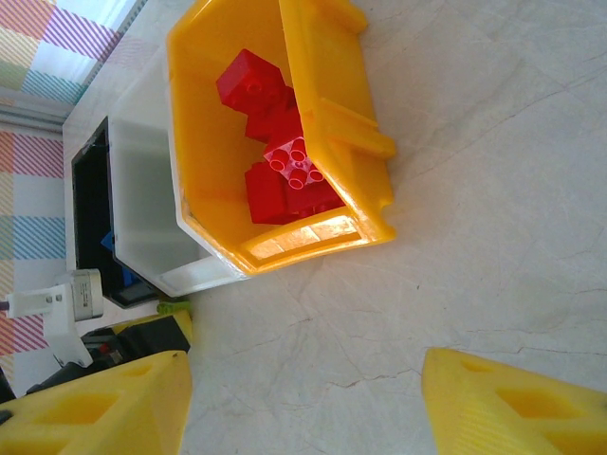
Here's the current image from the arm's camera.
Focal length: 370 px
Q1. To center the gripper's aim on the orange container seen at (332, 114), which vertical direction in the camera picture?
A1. Up in the wrist-cam view.

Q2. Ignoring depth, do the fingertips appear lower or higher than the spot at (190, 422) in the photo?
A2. In the photo, the fingertips appear higher than the spot at (190, 422).

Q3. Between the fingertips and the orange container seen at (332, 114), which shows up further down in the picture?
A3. The fingertips are further down in the picture.

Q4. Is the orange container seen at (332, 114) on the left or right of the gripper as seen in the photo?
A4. Looks like right.

